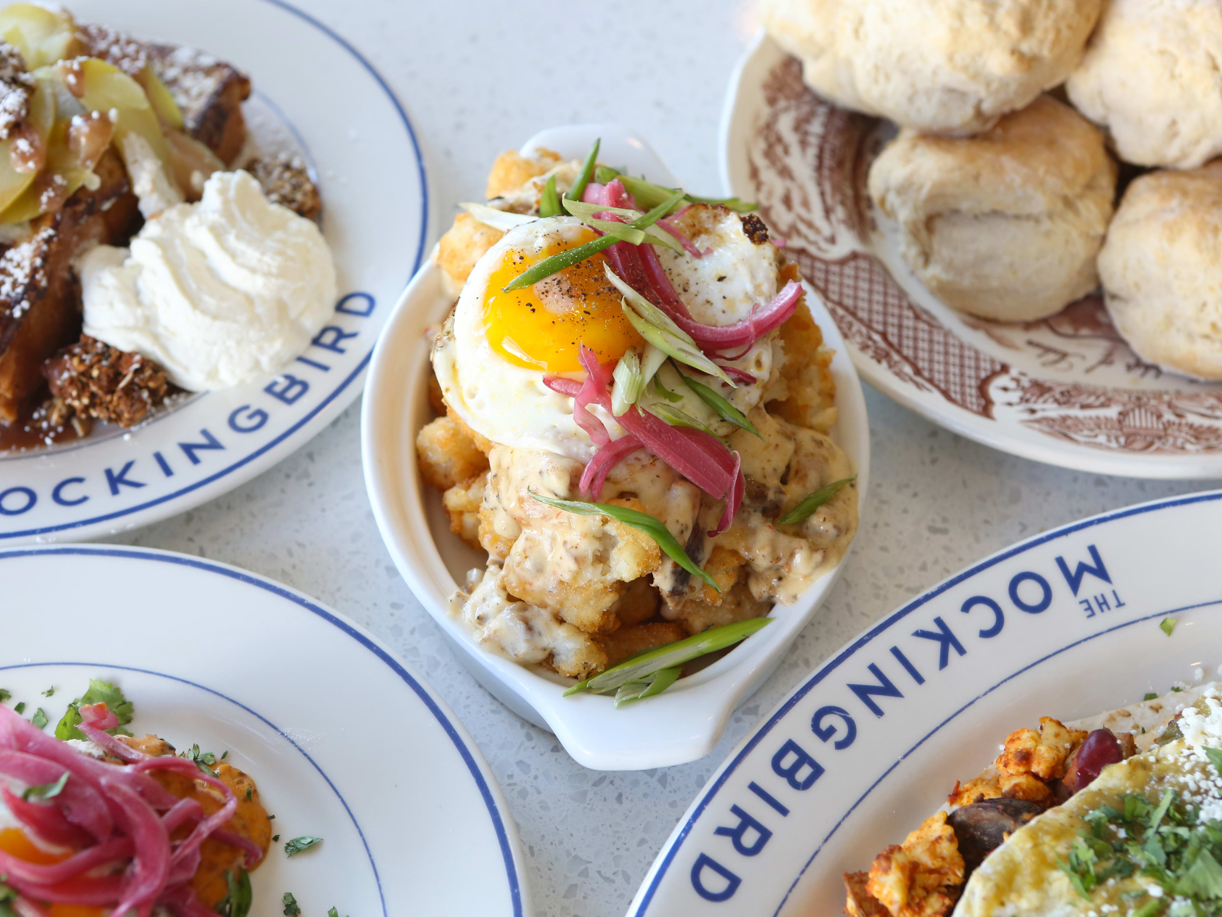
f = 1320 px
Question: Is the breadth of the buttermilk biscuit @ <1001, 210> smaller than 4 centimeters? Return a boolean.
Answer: False

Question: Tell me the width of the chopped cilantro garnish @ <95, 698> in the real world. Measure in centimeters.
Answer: 2.3 centimeters

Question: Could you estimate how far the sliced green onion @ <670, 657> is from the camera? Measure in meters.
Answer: 0.384 meters

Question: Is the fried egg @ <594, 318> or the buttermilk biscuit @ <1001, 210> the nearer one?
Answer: The fried egg

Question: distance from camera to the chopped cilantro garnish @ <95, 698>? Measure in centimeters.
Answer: 39.7 centimeters

